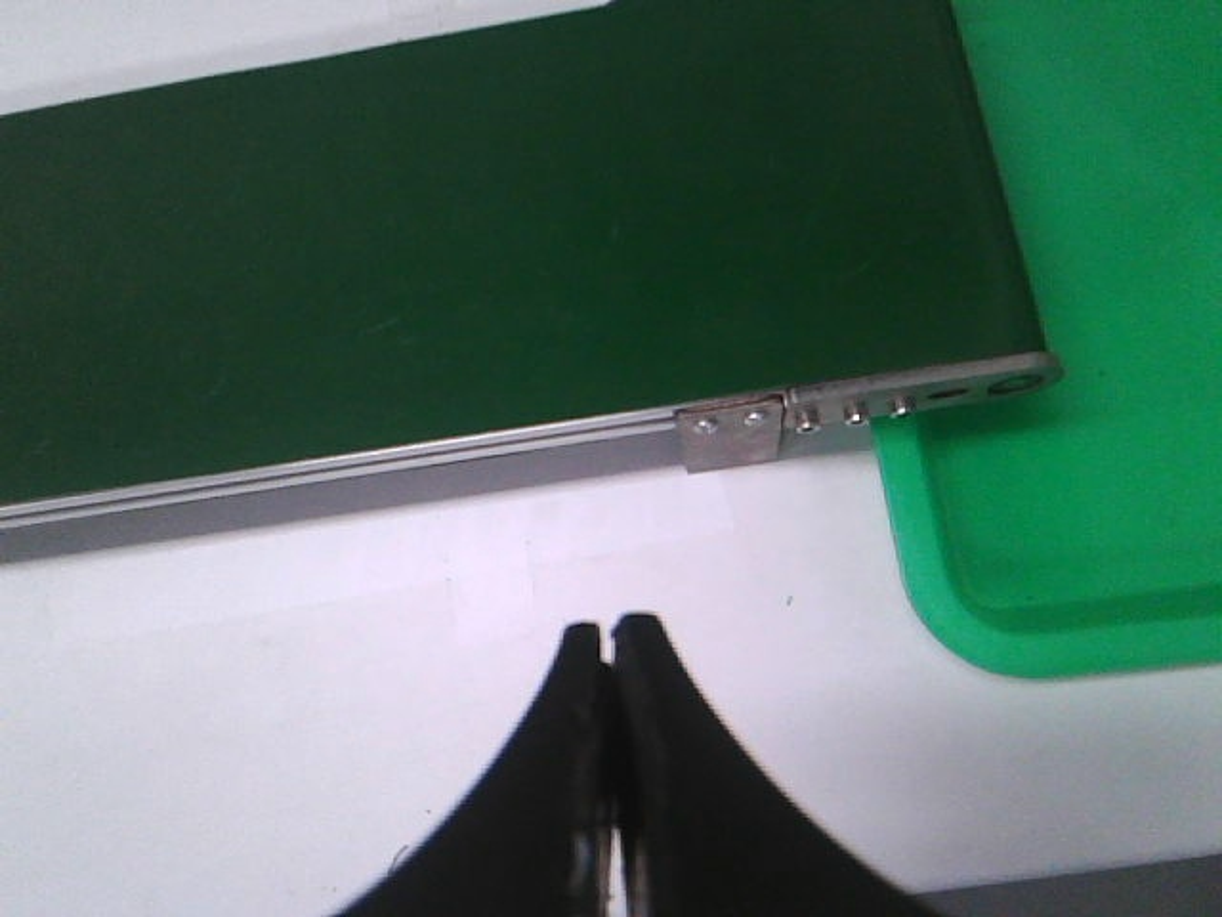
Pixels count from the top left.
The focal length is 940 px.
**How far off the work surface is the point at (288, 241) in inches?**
about 2.7in

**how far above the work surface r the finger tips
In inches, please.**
about 8.6in

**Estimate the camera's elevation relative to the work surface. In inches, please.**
about 13.4in

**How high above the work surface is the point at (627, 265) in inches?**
about 2.7in

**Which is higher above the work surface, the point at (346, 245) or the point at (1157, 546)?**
the point at (346, 245)

